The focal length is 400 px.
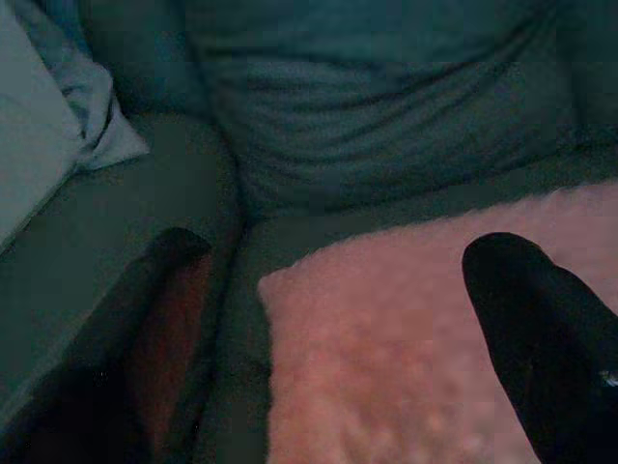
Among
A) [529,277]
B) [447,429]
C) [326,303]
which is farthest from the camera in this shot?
[326,303]

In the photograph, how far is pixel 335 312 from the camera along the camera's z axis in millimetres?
244

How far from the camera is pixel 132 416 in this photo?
0.209 feet

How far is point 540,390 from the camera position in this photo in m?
0.07

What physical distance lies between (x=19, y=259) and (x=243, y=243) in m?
0.22

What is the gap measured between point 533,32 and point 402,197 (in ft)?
0.83

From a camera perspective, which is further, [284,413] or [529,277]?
[284,413]

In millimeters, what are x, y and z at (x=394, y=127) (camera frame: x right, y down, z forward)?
(98, -125, 468)

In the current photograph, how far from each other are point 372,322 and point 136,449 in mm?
179

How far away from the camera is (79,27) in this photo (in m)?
0.51

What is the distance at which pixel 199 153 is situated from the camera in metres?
0.44

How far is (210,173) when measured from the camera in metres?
0.44

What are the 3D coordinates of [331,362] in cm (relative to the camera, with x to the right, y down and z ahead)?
(1.0, 7.2, 21.3)

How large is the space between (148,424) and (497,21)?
20.90 inches

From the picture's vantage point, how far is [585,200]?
0.28 m

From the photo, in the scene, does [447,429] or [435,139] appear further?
[435,139]

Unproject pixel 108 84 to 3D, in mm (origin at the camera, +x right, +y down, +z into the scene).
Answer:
(-231, -166, 437)

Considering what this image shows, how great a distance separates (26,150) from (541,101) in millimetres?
558

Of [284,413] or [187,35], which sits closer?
[284,413]

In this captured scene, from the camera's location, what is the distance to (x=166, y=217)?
359mm

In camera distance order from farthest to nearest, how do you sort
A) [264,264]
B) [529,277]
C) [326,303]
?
1. [264,264]
2. [326,303]
3. [529,277]

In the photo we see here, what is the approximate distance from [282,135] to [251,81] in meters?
0.08

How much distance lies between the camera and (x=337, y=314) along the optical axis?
24.2 centimetres
